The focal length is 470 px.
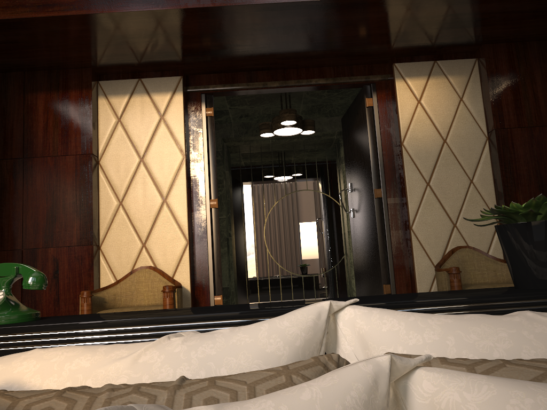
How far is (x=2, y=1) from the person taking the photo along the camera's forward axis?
2620 millimetres

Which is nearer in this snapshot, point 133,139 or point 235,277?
point 133,139

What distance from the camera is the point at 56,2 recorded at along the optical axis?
262cm

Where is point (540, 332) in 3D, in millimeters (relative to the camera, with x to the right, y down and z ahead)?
(378, 181, 670)

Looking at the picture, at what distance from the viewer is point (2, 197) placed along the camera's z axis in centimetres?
312

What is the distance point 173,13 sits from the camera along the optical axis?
2651mm

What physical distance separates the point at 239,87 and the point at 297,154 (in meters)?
1.88

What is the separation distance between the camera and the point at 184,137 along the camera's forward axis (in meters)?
3.28

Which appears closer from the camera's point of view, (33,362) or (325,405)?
(325,405)

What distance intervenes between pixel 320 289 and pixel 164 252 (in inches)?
90.5

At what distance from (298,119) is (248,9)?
153 centimetres

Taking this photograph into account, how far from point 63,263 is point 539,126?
329cm

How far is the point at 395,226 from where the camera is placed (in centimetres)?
332

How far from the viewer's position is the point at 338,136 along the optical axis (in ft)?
16.6

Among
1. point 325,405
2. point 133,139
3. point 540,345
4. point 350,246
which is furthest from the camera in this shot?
point 350,246

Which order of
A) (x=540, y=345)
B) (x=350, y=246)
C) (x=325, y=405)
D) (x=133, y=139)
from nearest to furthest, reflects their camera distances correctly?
(x=325, y=405)
(x=540, y=345)
(x=133, y=139)
(x=350, y=246)

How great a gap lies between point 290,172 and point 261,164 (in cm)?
34

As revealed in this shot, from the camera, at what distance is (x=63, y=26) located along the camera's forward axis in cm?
272

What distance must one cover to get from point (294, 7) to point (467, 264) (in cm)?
190

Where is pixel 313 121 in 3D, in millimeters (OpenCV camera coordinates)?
(358, -746, 4256)

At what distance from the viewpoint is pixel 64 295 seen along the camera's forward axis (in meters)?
3.03

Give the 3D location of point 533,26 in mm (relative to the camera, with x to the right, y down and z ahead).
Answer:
(1689, -1158, 3078)
